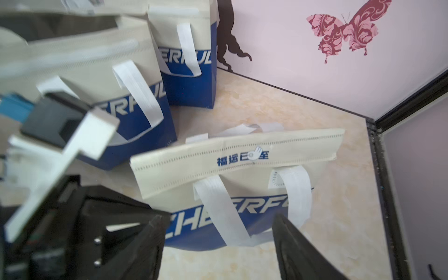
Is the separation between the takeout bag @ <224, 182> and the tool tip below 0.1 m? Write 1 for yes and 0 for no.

1

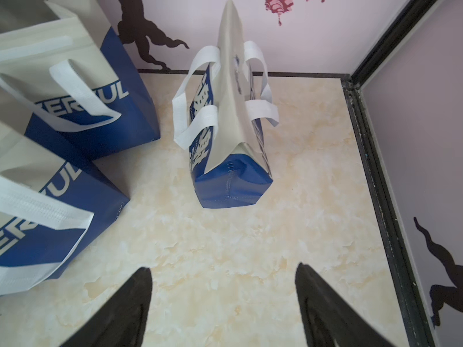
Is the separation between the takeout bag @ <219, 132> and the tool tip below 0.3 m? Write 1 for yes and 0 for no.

1

